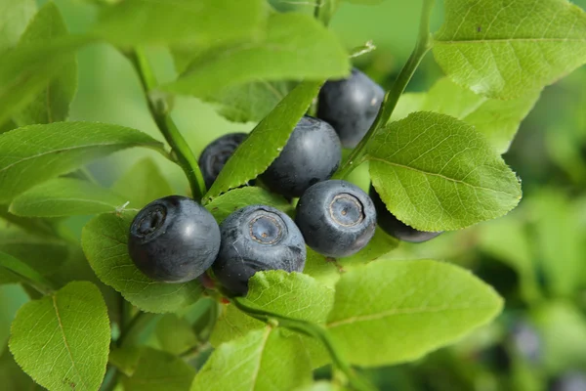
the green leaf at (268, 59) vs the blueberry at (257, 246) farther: the blueberry
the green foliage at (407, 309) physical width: 0.9cm
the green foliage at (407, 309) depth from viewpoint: 8.4cm
